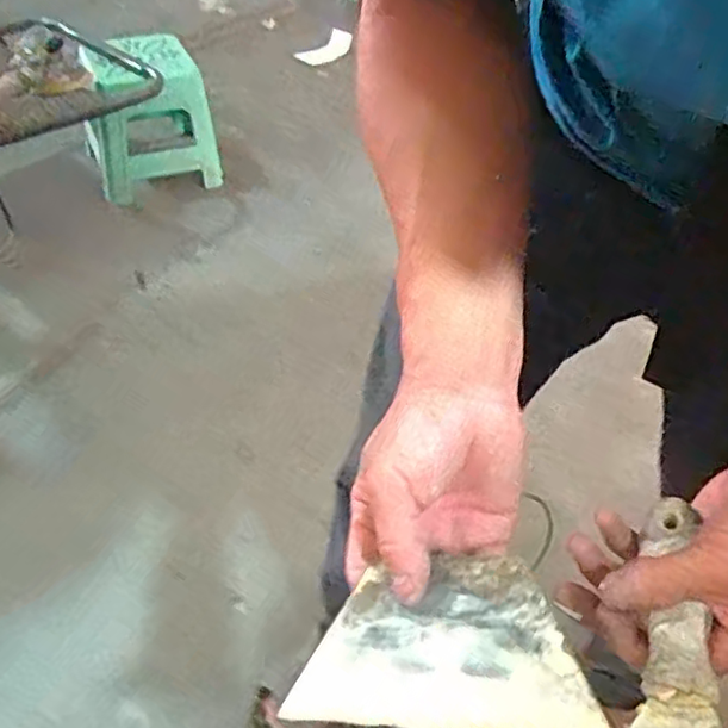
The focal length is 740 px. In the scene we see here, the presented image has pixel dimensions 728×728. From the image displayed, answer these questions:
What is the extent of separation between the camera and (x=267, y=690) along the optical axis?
0.898 meters

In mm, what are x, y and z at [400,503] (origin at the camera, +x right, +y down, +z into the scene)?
(18, 66, 351)

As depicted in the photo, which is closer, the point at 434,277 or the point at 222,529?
the point at 434,277

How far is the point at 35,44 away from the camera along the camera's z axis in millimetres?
1388

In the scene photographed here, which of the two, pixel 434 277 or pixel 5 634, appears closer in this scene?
pixel 434 277

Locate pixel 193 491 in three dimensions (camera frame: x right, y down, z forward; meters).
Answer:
(-0.279, 0.209, 1.211)

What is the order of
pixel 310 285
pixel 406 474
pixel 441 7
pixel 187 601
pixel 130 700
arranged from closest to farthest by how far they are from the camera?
pixel 406 474 < pixel 441 7 < pixel 130 700 < pixel 187 601 < pixel 310 285

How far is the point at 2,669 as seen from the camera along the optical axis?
0.965 meters

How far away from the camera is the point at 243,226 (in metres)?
1.589

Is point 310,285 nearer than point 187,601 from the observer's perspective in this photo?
No

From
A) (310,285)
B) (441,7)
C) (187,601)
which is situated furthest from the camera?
(310,285)

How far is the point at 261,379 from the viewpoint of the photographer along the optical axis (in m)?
1.361

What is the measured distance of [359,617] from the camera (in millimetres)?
356

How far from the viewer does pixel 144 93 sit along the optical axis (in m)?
1.491

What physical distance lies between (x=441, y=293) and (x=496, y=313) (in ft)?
0.097

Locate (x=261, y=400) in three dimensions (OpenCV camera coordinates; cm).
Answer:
(-18.4, 6.6, 132.8)

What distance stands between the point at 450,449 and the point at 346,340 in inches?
42.26

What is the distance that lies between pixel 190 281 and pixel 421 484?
47.48 inches

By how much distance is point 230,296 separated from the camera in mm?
1486

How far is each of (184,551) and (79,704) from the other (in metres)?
0.226

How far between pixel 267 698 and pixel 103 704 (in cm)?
22.3

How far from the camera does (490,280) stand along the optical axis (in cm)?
37.5

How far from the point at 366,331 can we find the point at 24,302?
2.126 ft
